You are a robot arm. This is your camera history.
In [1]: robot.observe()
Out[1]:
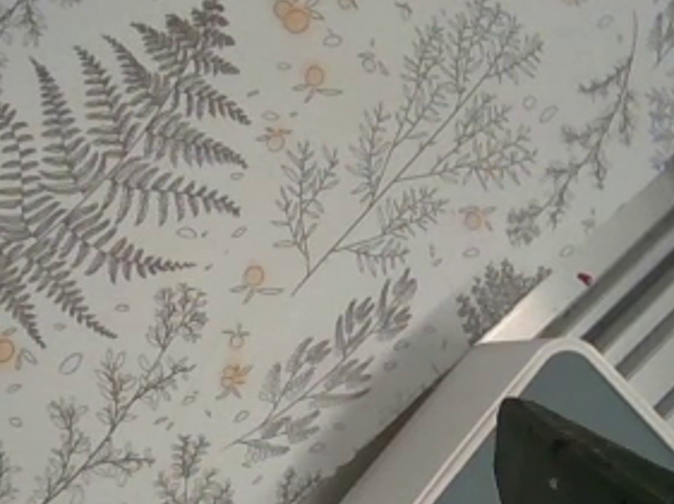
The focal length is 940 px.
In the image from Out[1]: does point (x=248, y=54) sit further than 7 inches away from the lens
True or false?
true
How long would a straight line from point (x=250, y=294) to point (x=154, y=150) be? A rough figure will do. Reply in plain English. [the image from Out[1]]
~3 inches
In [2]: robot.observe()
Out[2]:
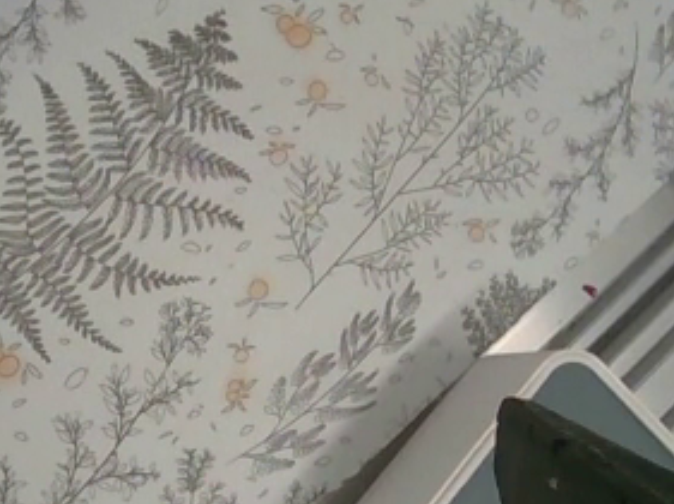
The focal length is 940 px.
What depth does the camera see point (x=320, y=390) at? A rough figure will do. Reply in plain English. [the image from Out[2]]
16 inches, roughly.
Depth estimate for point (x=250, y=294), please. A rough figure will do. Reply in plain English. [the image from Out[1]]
Its depth is about 15 inches.
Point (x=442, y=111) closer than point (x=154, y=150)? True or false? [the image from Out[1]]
false
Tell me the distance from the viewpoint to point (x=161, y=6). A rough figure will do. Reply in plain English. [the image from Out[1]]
Close to 15 inches.
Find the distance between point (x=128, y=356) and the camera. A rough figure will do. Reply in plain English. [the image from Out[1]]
Somewhere near 14 inches.
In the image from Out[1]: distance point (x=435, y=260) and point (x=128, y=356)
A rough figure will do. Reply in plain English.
Just about 6 inches.
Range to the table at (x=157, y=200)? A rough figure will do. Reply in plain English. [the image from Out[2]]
I'd estimate 15 inches.
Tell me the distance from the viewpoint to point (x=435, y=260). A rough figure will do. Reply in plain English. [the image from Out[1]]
Around 17 inches.
